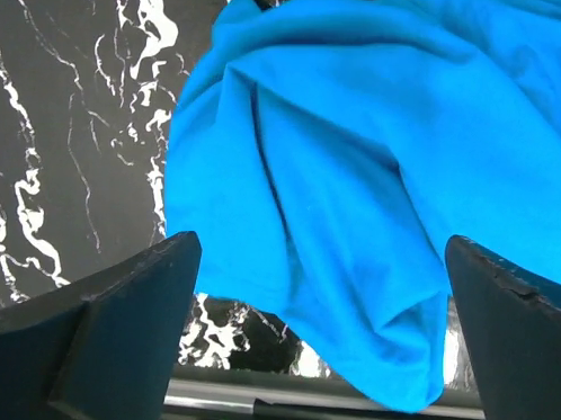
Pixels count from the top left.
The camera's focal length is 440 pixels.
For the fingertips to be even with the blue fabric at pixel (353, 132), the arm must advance 4.3 in.
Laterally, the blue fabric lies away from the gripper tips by 0.6 in right.
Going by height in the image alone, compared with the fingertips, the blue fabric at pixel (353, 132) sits higher.
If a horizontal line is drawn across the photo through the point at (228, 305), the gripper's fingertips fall above it.
